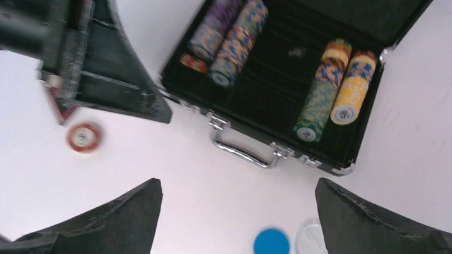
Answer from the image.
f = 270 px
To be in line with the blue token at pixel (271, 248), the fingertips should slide 4.2 centimetres to the right.
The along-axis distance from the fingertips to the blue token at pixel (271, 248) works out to 4.9 centimetres.
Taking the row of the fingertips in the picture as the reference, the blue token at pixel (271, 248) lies below it.
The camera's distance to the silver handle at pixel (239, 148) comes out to 40.0 centimetres.
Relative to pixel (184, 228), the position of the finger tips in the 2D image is higher.
